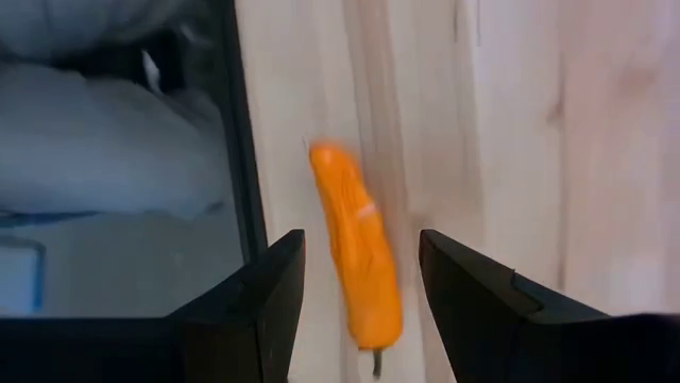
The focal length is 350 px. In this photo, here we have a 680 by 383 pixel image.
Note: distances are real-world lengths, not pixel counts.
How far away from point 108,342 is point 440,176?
196mm

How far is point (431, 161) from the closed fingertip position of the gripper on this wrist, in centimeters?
11.6

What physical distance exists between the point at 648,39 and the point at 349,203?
0.178 meters

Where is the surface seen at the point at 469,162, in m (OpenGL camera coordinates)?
(0.078, 0.016, -0.204)

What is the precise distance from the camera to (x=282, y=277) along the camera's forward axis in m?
0.073

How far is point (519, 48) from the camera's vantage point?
0.191 meters

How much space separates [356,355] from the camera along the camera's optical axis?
0.236 meters

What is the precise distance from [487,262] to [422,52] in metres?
0.157

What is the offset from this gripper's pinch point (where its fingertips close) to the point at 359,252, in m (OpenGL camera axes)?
(0.002, -0.017, -0.084)

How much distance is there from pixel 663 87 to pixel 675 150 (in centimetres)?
3.3

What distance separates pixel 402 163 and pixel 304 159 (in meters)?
0.063

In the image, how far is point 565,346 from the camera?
1.98 inches

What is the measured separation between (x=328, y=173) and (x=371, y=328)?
0.090 meters

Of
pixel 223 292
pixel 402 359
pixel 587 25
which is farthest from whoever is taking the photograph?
pixel 402 359

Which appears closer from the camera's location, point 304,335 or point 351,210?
point 351,210

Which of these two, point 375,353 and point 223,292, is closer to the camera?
point 223,292

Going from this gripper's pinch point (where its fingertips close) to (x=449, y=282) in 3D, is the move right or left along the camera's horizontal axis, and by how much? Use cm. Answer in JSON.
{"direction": "right", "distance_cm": 1.7}

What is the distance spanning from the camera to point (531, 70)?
19.1 cm

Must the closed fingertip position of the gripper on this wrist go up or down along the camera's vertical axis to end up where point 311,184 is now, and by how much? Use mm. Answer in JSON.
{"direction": "up", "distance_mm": 22}

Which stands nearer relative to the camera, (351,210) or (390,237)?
(351,210)

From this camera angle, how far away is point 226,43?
227mm

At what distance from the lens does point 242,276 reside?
73 millimetres

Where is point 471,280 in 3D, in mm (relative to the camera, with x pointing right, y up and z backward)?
(29, -20, -76)

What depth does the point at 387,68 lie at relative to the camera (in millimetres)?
209

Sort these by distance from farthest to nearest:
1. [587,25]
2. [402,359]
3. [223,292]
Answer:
[402,359], [587,25], [223,292]

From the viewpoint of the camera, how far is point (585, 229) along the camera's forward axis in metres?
0.194

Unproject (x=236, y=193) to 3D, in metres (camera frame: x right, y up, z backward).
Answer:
(-0.071, -0.003, -0.241)
